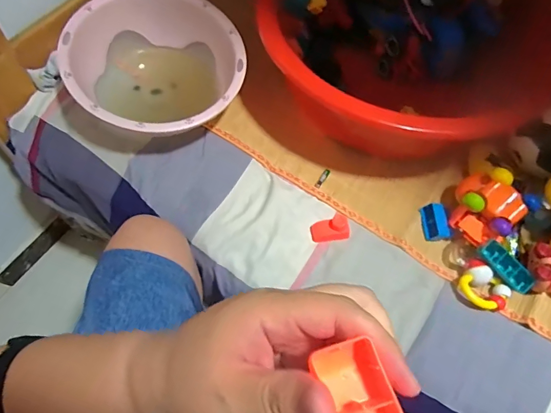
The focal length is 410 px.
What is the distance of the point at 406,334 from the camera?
61.9 centimetres

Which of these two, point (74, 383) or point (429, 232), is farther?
point (429, 232)

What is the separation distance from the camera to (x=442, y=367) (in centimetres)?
60.8

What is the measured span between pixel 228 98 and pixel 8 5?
0.437 metres

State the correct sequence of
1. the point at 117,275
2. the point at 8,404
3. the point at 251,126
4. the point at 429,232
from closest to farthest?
the point at 8,404 → the point at 117,275 → the point at 429,232 → the point at 251,126

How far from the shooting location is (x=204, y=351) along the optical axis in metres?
0.217

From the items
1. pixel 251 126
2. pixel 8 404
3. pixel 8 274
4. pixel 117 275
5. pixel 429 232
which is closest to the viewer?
pixel 8 404

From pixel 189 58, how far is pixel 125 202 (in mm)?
299

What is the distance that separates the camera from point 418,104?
84.3cm

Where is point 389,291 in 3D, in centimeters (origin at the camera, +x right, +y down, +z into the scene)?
(17.8, 13.3, 64.6)

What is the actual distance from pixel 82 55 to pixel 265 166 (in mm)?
376

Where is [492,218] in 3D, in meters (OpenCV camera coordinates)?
(0.335, 0.019, 0.645)

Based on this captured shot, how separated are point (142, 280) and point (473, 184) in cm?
53.3

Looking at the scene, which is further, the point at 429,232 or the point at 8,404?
the point at 429,232

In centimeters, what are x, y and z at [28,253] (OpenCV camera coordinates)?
(-70.1, 13.5, 112.8)

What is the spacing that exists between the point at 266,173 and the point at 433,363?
15.83 inches

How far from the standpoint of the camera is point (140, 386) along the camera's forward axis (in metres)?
0.231

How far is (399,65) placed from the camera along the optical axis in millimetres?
838

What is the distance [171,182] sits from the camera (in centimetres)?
73.0

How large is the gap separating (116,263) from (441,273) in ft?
1.636

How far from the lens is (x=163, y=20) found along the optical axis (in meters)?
0.777

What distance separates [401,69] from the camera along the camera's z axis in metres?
0.838

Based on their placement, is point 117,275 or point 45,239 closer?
point 117,275
